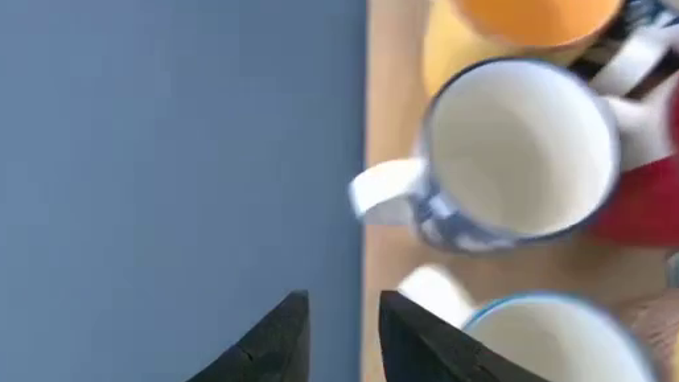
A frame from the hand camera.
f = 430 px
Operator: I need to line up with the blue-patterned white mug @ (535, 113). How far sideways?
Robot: My estimate is 4.2 inches right.
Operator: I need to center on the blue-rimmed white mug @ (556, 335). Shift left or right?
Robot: Right, I think.
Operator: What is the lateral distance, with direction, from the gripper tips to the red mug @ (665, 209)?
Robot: About 6.1 inches right.
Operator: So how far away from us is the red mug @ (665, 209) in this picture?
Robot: Depth: 7.7 inches.
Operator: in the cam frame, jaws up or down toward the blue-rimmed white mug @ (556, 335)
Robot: Nudge it down.
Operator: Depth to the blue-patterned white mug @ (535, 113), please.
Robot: About 8.5 inches.
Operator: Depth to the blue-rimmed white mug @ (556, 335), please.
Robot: Close to 7.3 inches.
